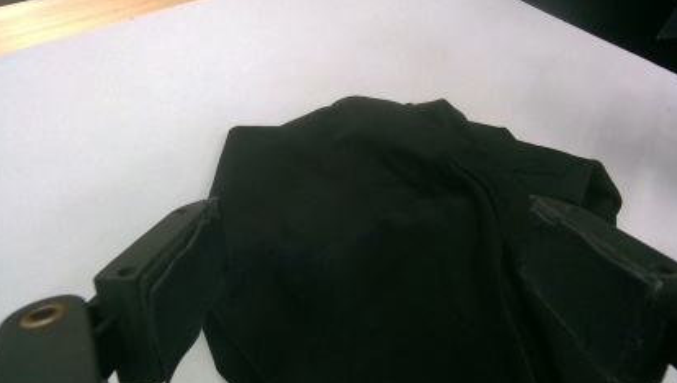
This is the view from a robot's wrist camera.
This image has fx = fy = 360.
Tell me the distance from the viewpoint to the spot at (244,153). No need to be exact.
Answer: Approx. 22 cm.
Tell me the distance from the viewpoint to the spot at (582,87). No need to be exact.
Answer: Approx. 35 cm.
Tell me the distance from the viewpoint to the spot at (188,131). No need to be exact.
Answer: Approx. 23 cm.
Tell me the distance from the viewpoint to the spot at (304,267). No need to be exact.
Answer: Approx. 18 cm.
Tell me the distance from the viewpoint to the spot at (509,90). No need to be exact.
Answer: Approx. 33 cm.
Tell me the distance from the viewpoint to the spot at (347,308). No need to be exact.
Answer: Approx. 17 cm.
